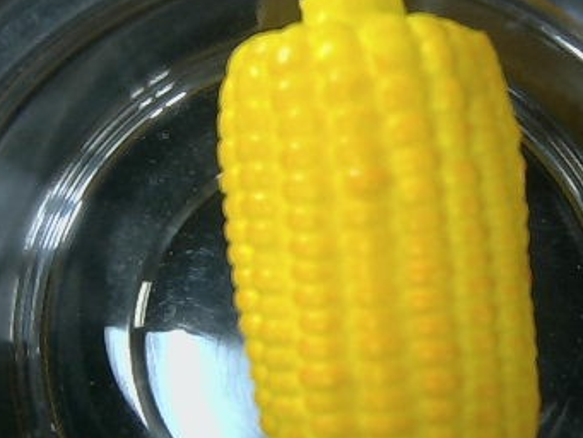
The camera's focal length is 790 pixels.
Question: what depth is the spot at <11, 38> at
(1) 90 millimetres (2) 197 millimetres
Answer: (2)

Question: Judging from the image, how far is the spot at <11, 38> from the spot at <544, 43>?
(1) 78 millimetres (2) 133 millimetres
Answer: (2)

Question: Who is nearer to the camera, the spot at <544, 43> or the spot at <394, 129>?
(1) the spot at <544, 43> (2) the spot at <394, 129>
Answer: (2)

Question: What's the front-to-back distance from the spot at <512, 242> to the spot at <130, 384>, relative to the camera?
(1) 139 millimetres (2) 88 millimetres
Answer: (1)

